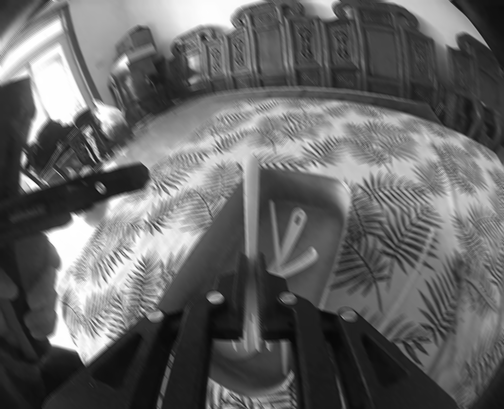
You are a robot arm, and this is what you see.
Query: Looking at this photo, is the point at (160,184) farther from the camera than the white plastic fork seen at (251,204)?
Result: yes
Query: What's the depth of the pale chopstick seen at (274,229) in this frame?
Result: 0.220 metres
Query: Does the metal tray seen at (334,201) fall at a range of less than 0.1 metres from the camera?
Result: no
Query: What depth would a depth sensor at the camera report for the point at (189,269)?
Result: 0.167 metres
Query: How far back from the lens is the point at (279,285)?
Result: 0.095 metres
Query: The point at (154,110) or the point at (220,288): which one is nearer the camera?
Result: the point at (220,288)
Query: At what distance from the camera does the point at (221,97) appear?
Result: 1.156 metres
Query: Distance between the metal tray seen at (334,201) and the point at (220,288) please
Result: 0.162 metres
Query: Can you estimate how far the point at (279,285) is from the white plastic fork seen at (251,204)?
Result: 0.056 metres
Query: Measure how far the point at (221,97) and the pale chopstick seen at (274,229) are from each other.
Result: 1.260 metres
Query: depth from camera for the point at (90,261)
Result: 0.268 metres
